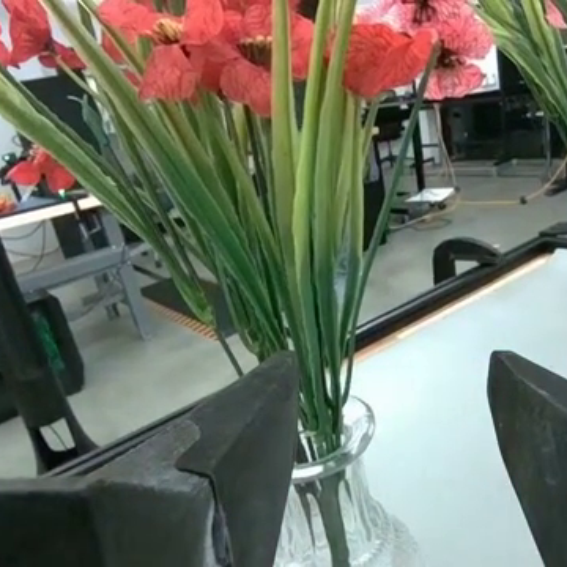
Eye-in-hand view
> Are my finger tips less than 30 cm off from the red flower at [175, 32]?
yes
